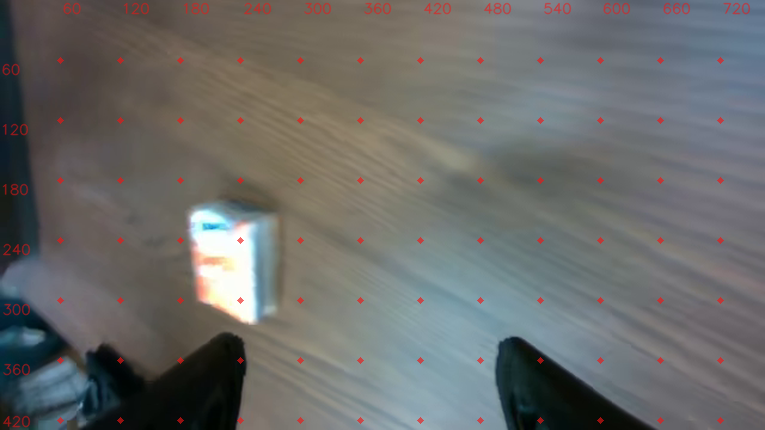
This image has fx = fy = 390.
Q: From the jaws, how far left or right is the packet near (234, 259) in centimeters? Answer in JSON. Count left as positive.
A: {"left_cm": 9.0}
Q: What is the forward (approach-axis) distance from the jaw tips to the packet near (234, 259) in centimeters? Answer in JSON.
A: {"value_cm": 13.4}
